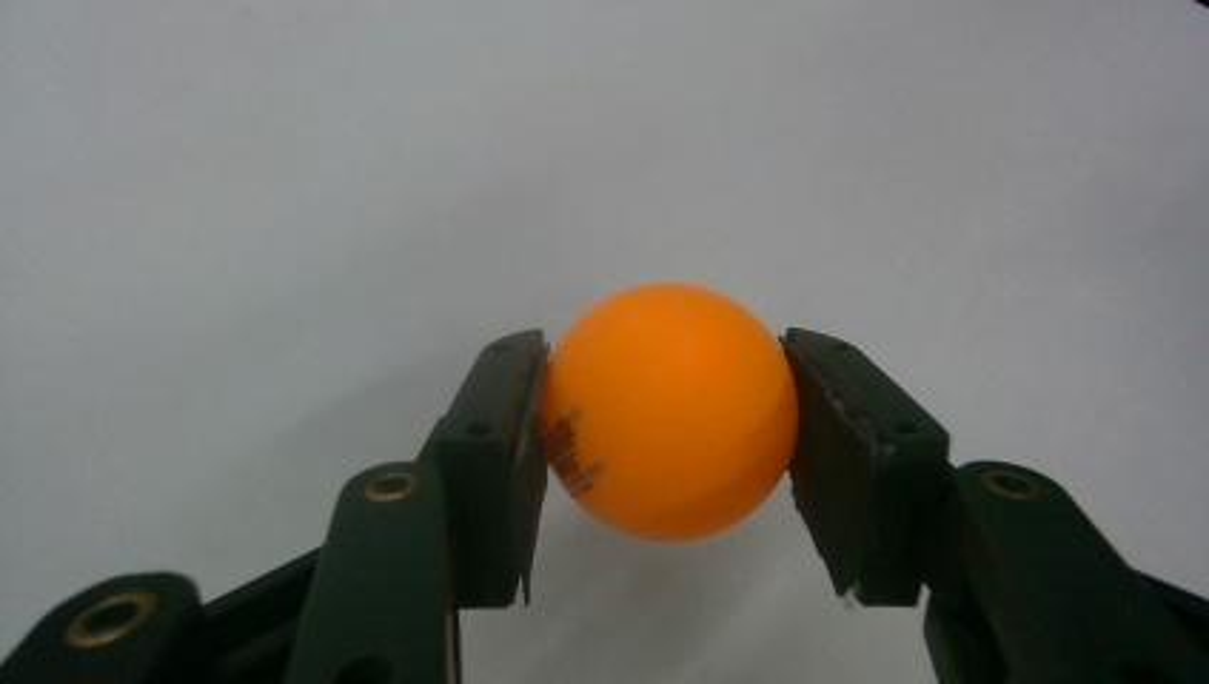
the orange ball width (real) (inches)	1.3
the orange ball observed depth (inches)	2.8
